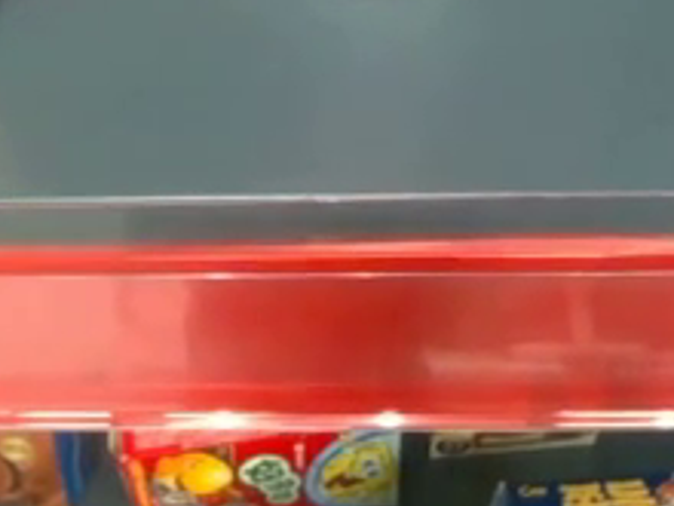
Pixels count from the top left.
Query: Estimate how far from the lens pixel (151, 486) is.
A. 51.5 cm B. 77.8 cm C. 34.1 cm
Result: A.
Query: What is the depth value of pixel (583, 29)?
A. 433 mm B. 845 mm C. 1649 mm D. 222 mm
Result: D.
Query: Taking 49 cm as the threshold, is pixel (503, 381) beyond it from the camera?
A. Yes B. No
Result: B.
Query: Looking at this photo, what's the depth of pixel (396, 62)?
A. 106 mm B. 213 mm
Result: B.
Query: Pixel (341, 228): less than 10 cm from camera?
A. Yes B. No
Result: B.
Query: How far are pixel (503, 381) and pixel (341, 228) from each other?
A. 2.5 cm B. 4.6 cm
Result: B.
